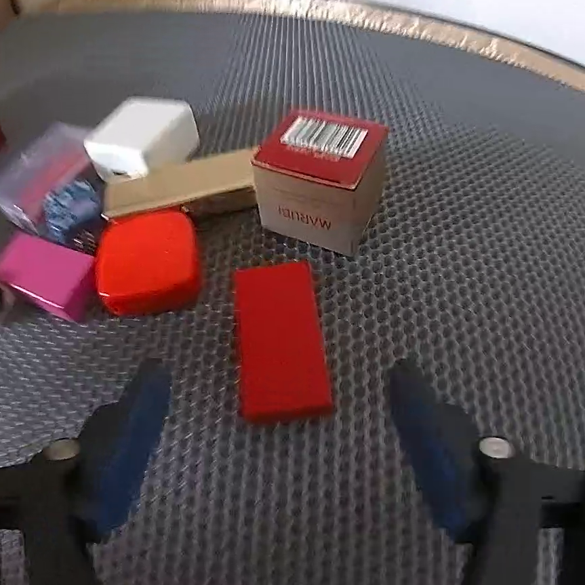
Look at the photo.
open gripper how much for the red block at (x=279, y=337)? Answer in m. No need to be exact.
0.03 m
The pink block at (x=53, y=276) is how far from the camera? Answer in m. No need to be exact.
0.16 m
